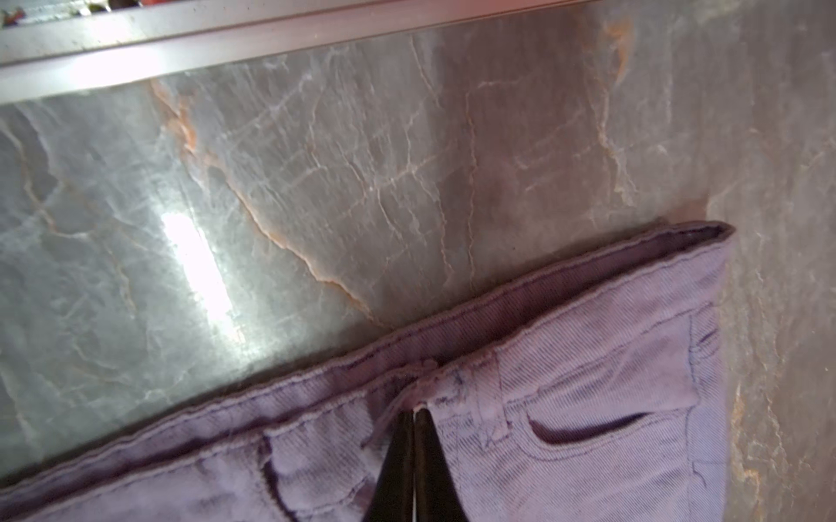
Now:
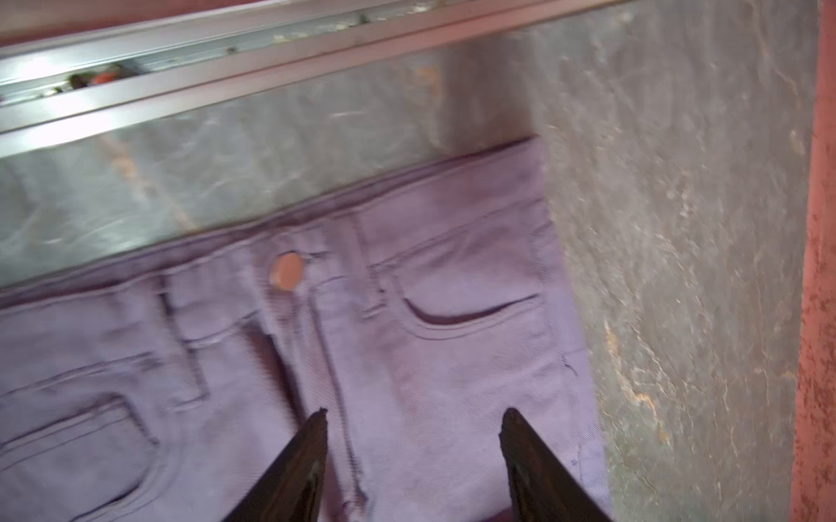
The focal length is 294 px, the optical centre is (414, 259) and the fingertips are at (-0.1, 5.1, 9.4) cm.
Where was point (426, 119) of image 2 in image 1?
[602, 103]
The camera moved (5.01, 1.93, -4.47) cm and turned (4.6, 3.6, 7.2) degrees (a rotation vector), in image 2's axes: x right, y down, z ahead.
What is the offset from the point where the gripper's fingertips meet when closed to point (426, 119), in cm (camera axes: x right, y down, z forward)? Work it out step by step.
Match in image 1: (602, 103)
Lens distortion: small
Without the rotation = (602, 103) rotated by (-4.6, -3.6, -7.2) degrees = (552, 117)
Parallax in x = 552 - 426 = 126 px
Pixels from centre = 552 - 414 = 138 px
Depth = (focal length * move right - pixels from centre * move ahead) / parallax = (294 * 5.01 - 138 * (-4.47)) / 126 = (1472.94 - (-616.86)) / 126 = 2089.8 / 126 = 16.6 cm
Right of the camera ≈ 0.7 cm
Down from the camera ≈ -7.4 cm
From the fingertips = (right, down, depth) - fingertips = (0.7, -7.4, 16.6) - (-0.1, 5.1, 9.4) = (0.8, -12.5, 7.2) cm
Between the fingers? no
